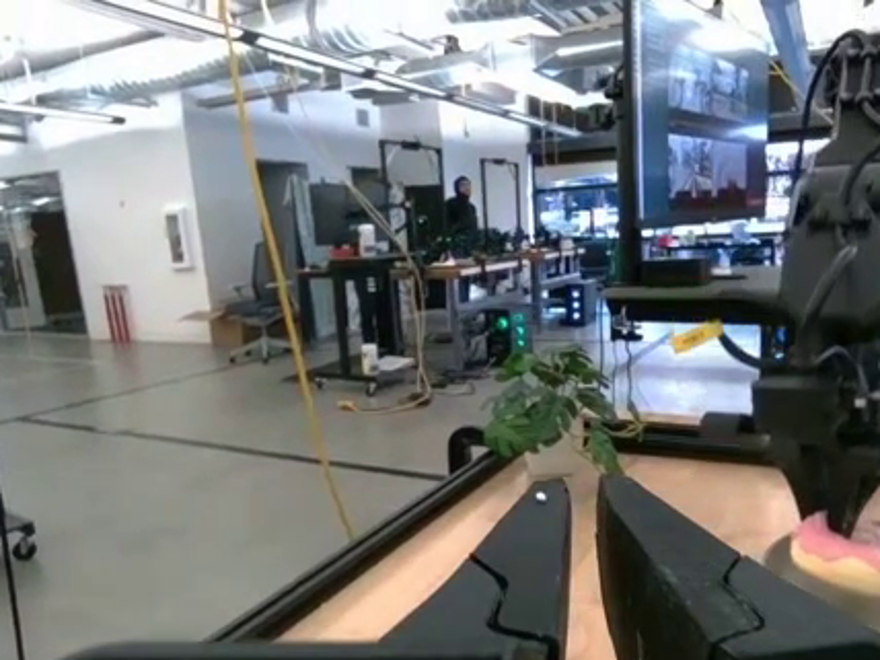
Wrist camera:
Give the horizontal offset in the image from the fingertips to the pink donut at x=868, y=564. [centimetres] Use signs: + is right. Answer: 21.1
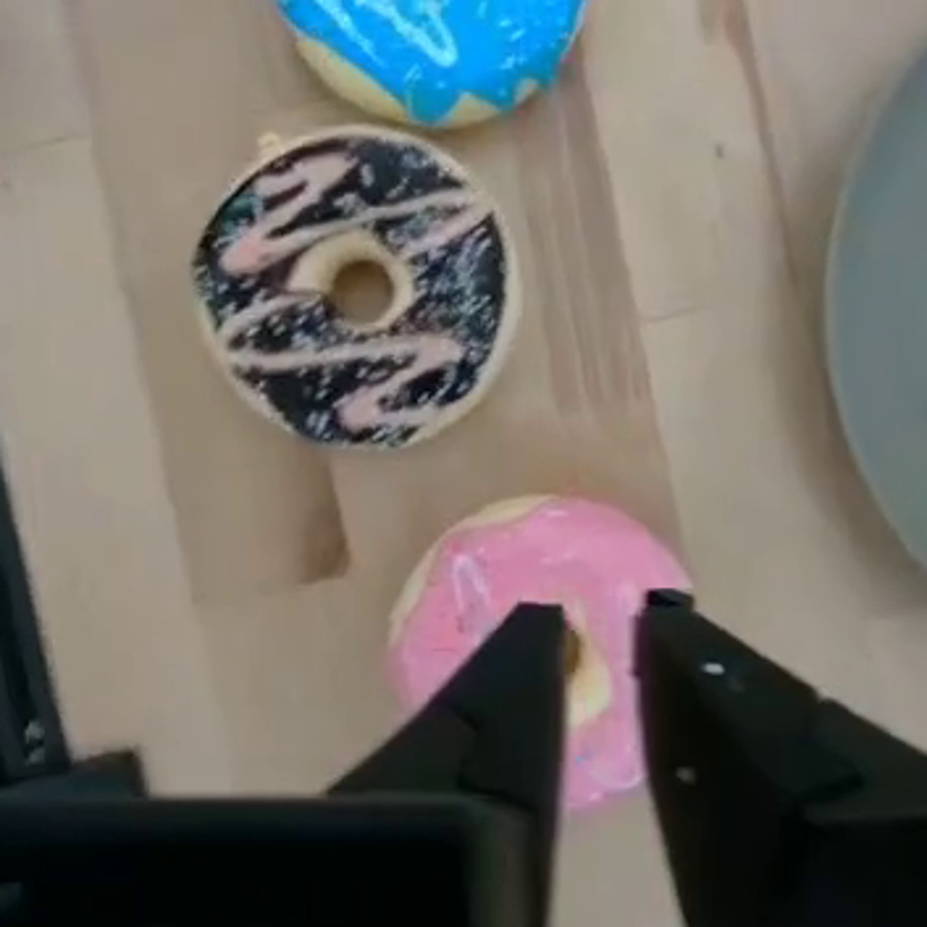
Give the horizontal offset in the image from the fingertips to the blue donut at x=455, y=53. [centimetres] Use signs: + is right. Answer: -2.6
